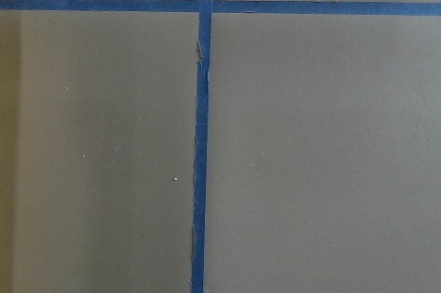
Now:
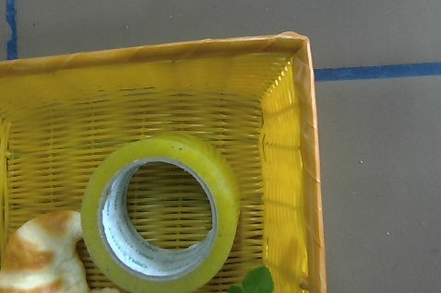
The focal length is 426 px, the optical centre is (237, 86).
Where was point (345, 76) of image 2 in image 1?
[59, 6]
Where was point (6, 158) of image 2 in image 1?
out of view
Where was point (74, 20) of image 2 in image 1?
out of view
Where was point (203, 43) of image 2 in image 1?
out of view
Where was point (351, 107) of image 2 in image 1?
[62, 36]
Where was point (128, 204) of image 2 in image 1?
out of view
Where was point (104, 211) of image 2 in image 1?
out of view
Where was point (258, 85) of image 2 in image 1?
out of view
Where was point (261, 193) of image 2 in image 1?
out of view
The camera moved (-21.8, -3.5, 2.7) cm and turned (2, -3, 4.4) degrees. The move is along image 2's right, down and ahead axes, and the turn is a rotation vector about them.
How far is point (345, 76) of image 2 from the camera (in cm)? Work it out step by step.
Match in image 1: (59, 6)
Lens distortion: small
Without the rotation = (59, 6) rotated by (-2, 3, -4.4) degrees = (81, 35)
Shift in x = 81 - 345 = -264 px
Pixels from centre = 81 - 237 = -156 px
Depth = (focal length * move right - pixels from centre * move ahead) / shift = (426 * (-21.8) - (-156) * 2.7) / (-264) = (-9286.8 - (-421.2)) / (-264) = -8865.6 / (-264) = 33.6 cm
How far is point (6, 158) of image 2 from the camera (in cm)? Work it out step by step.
Match in image 1: out of view, so can't triangulate
Depth by eye: about 35.3 cm
